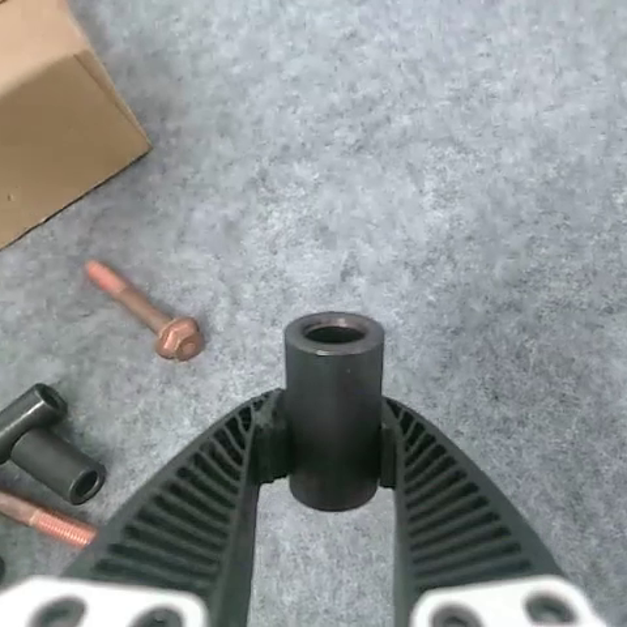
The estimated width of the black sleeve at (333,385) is 0.7 inches.
